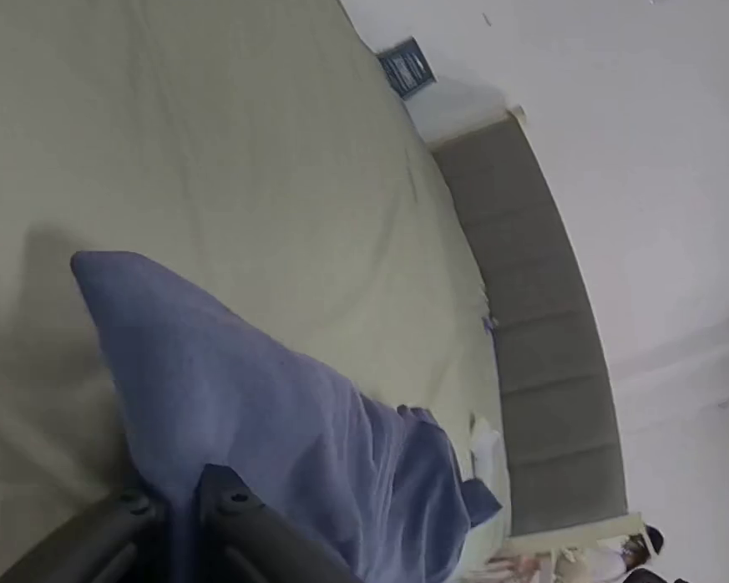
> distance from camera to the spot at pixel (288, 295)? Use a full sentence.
The distance from the camera to the spot at pixel (288, 295) is 11.5 inches.
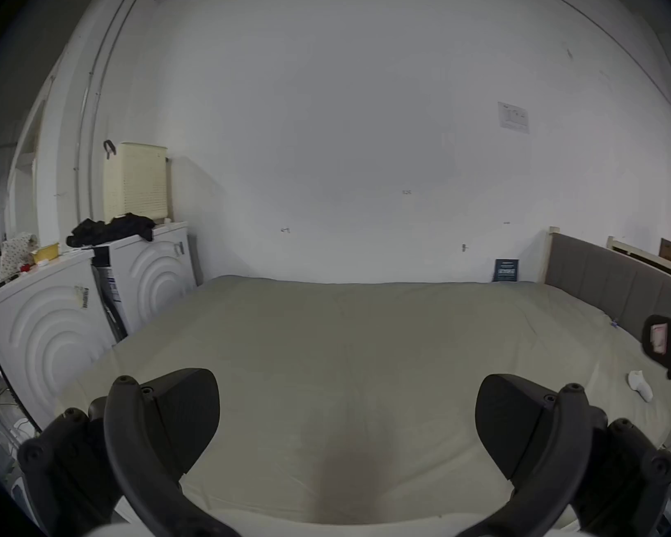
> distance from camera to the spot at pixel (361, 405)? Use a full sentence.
The distance from the camera to the spot at pixel (361, 405) is 17.7 inches.
